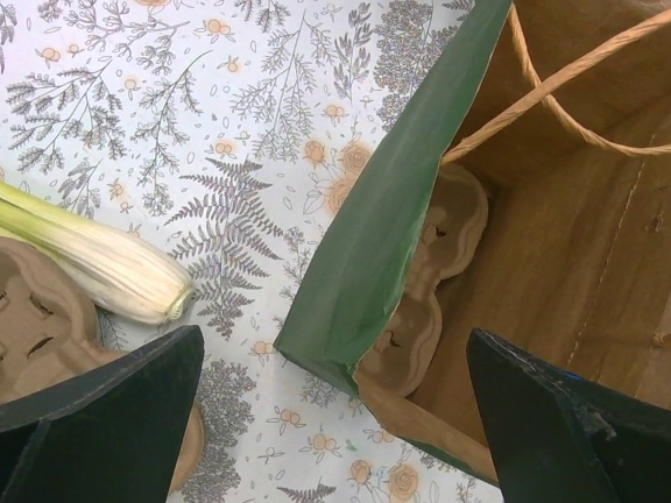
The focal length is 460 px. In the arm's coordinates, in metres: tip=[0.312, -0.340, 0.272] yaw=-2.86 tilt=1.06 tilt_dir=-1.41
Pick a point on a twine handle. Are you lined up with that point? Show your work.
Twine handle: at (543, 87)
Where the gripper would land if lowered straight down: (334, 338)
Error right in the image ≈ 0.047 m
Error up in the image ≈ 0.066 m
Image right, in the arm's axes = (cos(yaw), sin(yaw)) = (cos(-2.86), sin(-2.86)) = (-0.961, -0.278)
Image up, in the arm's axes = (-sin(yaw), cos(yaw)) = (0.278, -0.961)
Move = error right * image right + error up * image up = 0.047 * (-0.961, -0.278) + 0.066 * (0.278, -0.961) = (-0.027, -0.076) m
Goal = tip + move = (0.312, -0.340) + (-0.027, -0.076) = (0.285, -0.416) m
Length of the move = sqrt((-0.027)^2 + (-0.076)^2) = 0.081 m
Lined up (within 0.02 m)? 0.081 >= 0.02, so no
